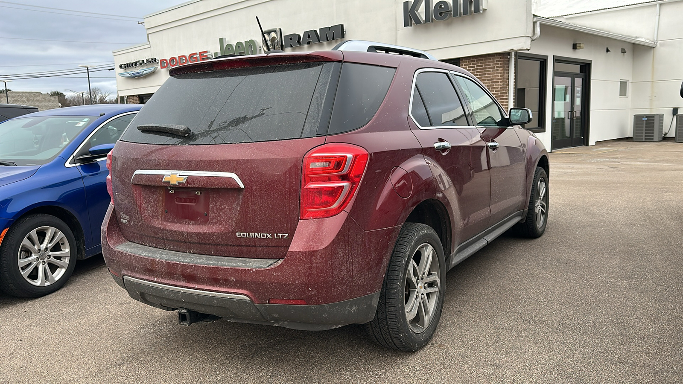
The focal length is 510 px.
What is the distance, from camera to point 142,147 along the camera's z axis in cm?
290

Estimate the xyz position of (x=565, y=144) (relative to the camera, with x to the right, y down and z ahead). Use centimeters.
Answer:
(708, -149, 1606)

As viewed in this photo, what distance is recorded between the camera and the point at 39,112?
603 centimetres

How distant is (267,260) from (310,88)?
2.97ft

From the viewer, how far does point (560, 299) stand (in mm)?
3760

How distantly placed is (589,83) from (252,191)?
1655 cm

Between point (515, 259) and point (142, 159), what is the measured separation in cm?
345

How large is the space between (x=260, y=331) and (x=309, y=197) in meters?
1.42

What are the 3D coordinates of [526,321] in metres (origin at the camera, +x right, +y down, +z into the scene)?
(1.24, 0.87, 3.40)

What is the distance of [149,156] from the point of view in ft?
9.25

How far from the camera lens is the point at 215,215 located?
2594 millimetres

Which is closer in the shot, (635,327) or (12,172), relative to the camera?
(635,327)

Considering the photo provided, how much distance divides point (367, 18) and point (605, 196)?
10108 millimetres

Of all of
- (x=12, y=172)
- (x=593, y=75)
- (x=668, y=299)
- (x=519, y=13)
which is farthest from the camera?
(x=593, y=75)

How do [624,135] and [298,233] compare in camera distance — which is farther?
[624,135]

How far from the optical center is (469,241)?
3.79 metres

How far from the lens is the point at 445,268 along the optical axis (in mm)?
3379

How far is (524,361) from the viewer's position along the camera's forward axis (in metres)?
2.87

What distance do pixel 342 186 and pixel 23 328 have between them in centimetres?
282

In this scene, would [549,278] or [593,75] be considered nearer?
[549,278]

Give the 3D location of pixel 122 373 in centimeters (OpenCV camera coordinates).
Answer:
(-126, 105, 293)

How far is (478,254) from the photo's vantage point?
5.01 meters

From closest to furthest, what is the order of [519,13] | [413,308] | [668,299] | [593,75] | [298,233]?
[298,233]
[413,308]
[668,299]
[519,13]
[593,75]
